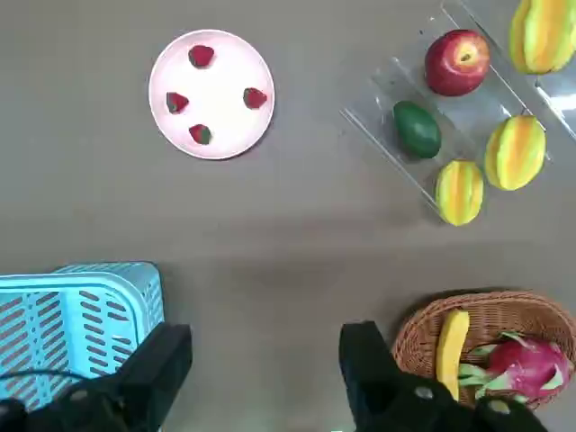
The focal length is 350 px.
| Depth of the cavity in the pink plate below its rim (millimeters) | 13 millimetres |
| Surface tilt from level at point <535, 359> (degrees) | 35 degrees |
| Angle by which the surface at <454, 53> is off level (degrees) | 6 degrees |
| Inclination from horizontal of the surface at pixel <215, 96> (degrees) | 0 degrees |
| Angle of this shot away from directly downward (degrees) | 10 degrees |
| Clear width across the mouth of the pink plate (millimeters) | 183 millimetres |
